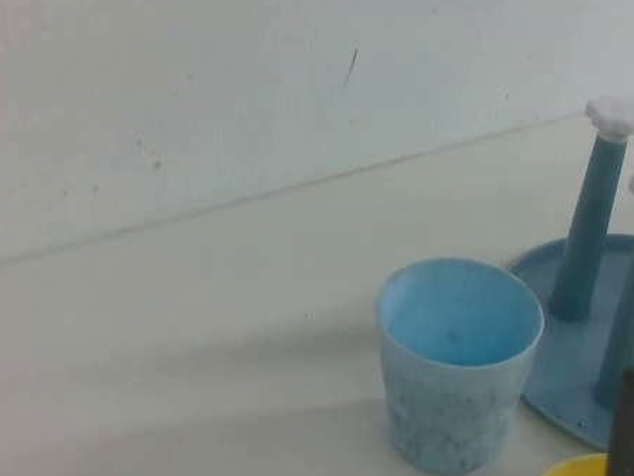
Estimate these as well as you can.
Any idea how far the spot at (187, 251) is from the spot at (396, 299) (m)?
A straight line from the spot at (187, 251) to the spot at (396, 299) would be 0.203 metres long.
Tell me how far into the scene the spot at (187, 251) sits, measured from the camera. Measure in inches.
The depth of the spot at (187, 251) is 23.3 inches.
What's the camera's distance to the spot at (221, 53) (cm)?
The z-distance from the camera to the spot at (221, 53) is 56.5 centimetres.
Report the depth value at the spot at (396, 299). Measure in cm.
The estimated depth of the spot at (396, 299) from the camera is 43.6 centimetres.
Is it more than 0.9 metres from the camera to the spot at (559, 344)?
No
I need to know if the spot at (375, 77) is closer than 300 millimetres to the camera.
No
